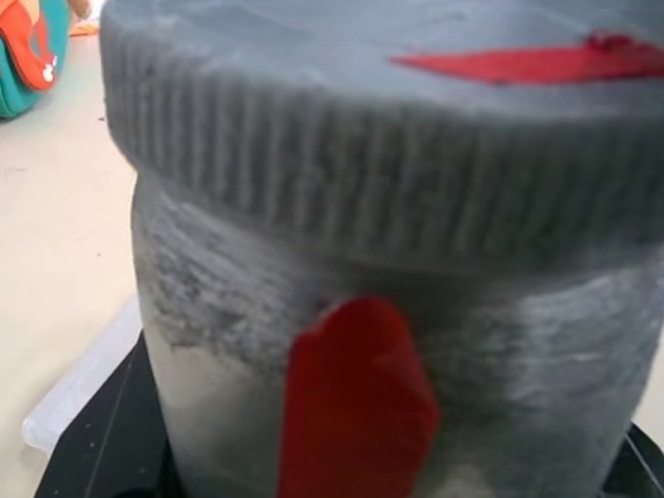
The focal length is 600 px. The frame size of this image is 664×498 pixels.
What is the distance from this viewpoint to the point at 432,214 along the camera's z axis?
0.050m

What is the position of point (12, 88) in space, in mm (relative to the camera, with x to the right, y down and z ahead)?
(-206, -104, 373)

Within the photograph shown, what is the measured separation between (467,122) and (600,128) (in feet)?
0.035

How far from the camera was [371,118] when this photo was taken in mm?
47

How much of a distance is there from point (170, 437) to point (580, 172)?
0.047 meters

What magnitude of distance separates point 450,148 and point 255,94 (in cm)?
1.6

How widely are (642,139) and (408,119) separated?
1.9cm

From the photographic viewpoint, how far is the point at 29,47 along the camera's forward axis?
14.93 inches

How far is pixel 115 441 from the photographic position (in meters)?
0.060

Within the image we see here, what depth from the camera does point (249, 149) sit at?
0.167ft

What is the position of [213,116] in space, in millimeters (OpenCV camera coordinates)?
(-10, -11, 51)

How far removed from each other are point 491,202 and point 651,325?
0.025 meters

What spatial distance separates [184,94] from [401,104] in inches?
0.74

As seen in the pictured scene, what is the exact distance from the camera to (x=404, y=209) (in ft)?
0.166

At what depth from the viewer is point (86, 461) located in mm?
58

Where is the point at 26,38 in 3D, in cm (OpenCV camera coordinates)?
(-19.8, -13.7, 37.6)

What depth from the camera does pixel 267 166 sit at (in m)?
0.051

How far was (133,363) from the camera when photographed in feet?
0.230
